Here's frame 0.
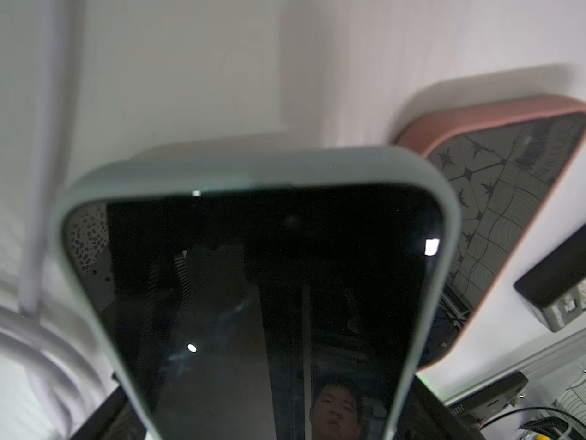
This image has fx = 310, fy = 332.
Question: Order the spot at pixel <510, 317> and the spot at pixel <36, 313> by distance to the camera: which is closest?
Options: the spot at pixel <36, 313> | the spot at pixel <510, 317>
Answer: the spot at pixel <36, 313>

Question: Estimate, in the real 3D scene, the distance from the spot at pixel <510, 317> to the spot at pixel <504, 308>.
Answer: 2.1 centimetres

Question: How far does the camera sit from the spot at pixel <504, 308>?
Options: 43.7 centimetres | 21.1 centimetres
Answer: 21.1 centimetres

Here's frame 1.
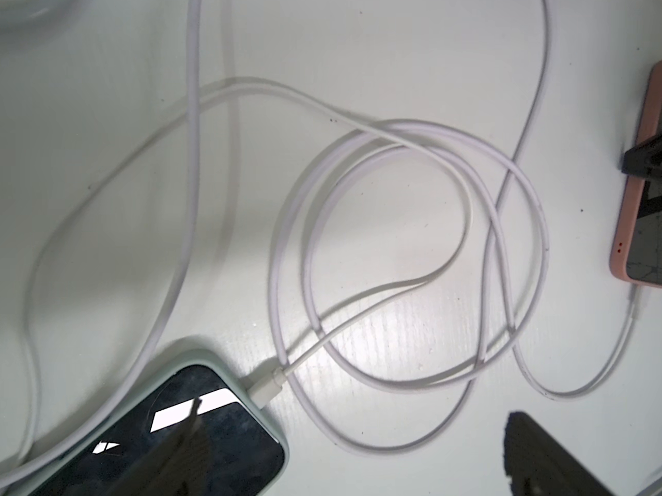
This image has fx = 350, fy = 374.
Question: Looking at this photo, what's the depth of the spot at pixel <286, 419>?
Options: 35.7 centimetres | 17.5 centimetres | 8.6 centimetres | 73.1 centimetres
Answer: 17.5 centimetres

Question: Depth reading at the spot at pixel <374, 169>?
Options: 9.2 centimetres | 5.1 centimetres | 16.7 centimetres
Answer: 16.7 centimetres

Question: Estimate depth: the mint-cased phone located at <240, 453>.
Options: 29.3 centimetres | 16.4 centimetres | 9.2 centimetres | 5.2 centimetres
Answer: 16.4 centimetres

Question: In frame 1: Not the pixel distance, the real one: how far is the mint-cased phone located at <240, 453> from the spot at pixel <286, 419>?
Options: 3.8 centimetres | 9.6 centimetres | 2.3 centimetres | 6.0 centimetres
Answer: 2.3 centimetres

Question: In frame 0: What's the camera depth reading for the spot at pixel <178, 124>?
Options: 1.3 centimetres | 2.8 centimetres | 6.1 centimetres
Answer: 6.1 centimetres

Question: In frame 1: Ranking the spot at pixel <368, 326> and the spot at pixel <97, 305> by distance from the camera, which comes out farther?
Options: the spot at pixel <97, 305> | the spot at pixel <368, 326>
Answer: the spot at pixel <368, 326>

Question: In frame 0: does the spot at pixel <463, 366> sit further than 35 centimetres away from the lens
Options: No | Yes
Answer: No

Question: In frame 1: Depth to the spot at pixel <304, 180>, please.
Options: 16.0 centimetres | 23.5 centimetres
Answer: 16.0 centimetres

